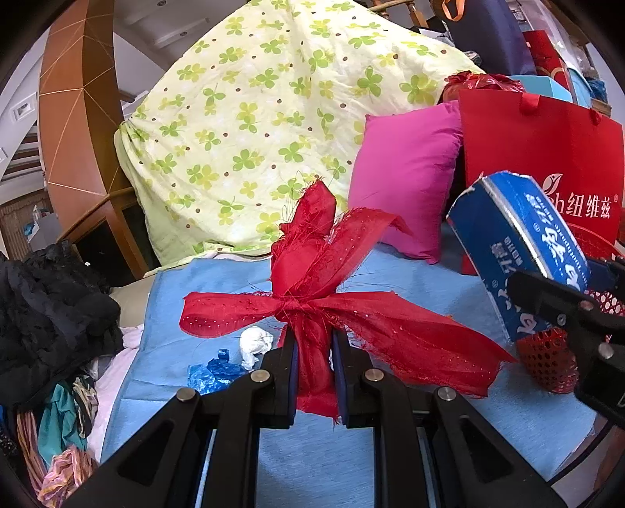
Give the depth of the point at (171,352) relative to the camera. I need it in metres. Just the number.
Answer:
0.444
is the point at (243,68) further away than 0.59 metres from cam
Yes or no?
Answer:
Yes.
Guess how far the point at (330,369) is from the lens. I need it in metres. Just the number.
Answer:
0.103
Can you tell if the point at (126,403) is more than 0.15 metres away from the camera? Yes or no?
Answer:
Yes.
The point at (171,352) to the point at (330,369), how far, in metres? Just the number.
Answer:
0.488
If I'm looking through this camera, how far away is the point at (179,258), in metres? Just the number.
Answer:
0.979
